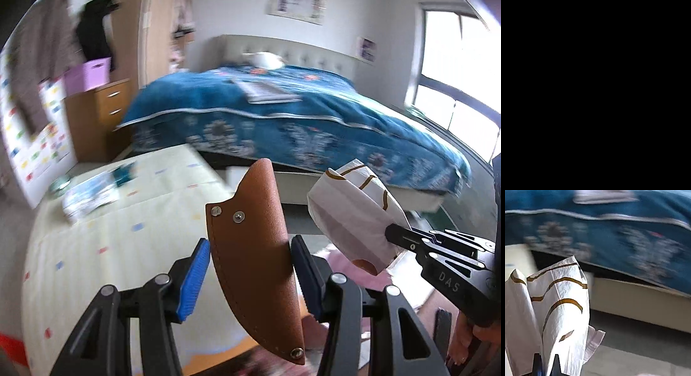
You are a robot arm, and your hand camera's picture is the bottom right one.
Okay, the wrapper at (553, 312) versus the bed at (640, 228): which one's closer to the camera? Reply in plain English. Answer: The nearer one is the wrapper.
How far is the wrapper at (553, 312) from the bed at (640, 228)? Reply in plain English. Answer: ~45.5 cm
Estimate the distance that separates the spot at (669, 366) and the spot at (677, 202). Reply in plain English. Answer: roughly 58.6 cm
